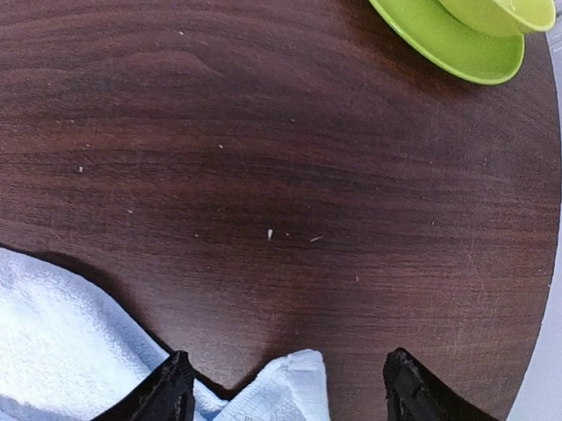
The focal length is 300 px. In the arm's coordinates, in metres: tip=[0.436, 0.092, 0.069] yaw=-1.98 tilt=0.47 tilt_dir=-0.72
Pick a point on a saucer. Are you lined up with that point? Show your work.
Saucer: at (457, 45)
Where the gripper would land: (273, 317)
Error right in the image ≈ 0.125 m
Error up in the image ≈ 0.164 m
Image right, in the arm's axes = (cos(yaw), sin(yaw)) = (cos(-1.98), sin(-1.98)) = (-0.398, -0.917)
Image up, in the arm's axes = (-sin(yaw), cos(yaw)) = (0.917, -0.398)
Move = error right × image right + error up × image up = 0.125 × (-0.398, -0.917) + 0.164 × (0.917, -0.398) = (0.101, -0.180) m
Target = tip + move = (0.436, 0.092) + (0.101, -0.180) = (0.537, -0.088) m
Length of the move = √(0.101² + (-0.180)²) = 0.206 m
Lined up (within 0.02 m)? 0.206 ≥ 0.02, so no
